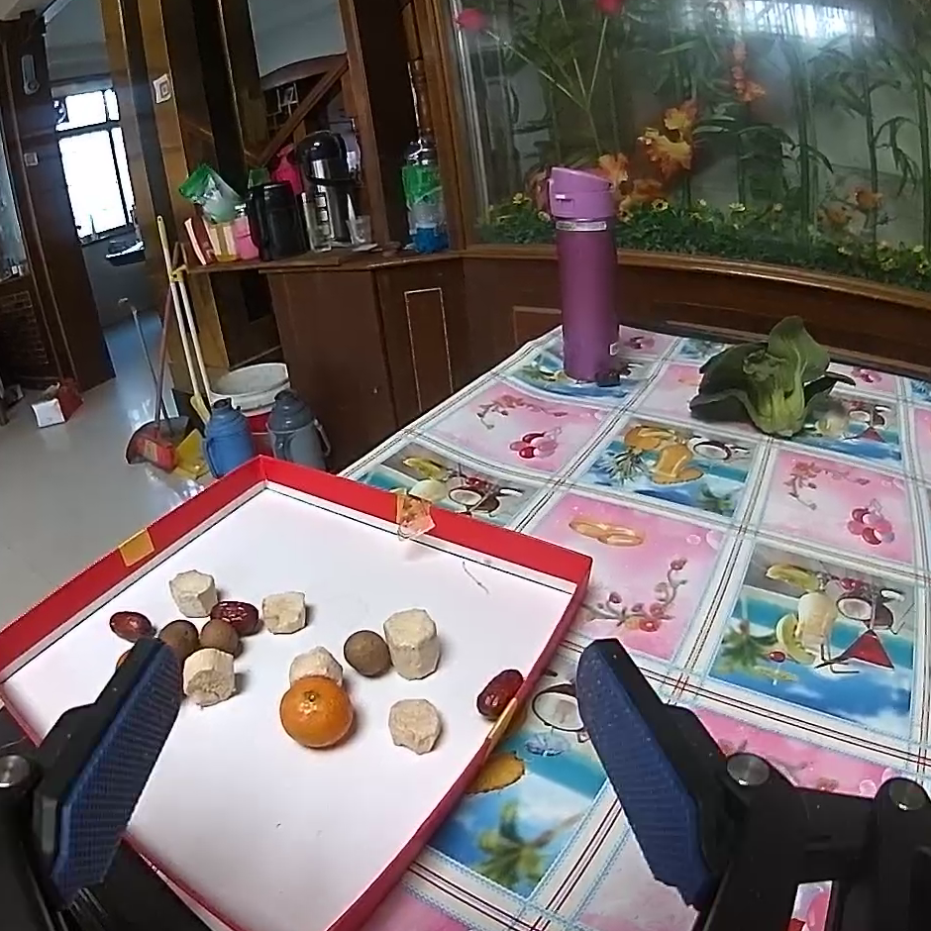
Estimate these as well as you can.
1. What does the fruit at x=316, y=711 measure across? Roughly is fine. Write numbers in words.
three centimetres
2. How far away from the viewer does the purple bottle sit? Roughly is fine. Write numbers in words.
fifty-two centimetres
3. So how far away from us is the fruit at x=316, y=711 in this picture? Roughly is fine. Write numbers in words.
twenty-five centimetres
